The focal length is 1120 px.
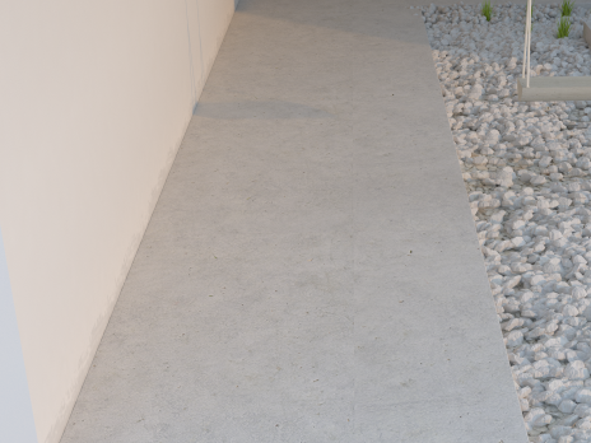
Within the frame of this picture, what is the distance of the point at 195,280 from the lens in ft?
11.0

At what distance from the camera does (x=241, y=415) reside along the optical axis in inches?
105

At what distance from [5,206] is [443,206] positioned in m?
1.88

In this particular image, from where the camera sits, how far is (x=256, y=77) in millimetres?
5373

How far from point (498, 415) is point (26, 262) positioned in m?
1.13

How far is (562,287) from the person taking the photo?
3276 mm

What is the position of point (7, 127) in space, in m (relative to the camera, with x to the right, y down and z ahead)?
(-0.57, -0.18, 2.31)

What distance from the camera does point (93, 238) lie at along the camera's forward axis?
9.86ft

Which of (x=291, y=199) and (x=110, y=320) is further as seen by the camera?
(x=291, y=199)

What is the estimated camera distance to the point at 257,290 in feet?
10.8

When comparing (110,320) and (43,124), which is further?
(110,320)

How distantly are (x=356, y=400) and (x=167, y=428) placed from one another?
456 millimetres

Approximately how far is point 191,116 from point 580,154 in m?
1.63

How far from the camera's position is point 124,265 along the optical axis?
11.1 ft

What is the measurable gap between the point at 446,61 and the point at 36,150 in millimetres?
3432

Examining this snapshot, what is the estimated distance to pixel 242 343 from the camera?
9.84ft

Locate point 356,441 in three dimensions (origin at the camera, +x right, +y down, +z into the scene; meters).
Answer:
(0.14, 0.50, 2.55)

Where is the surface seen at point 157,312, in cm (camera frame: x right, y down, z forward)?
(-39, 26, 319)

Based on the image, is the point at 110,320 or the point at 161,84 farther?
the point at 161,84

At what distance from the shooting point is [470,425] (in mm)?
2585

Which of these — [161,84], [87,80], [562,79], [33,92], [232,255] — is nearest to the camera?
[33,92]

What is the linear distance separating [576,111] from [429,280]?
6.34 ft

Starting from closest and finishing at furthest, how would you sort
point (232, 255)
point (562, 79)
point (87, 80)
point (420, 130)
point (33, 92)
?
point (33, 92) → point (87, 80) → point (232, 255) → point (562, 79) → point (420, 130)
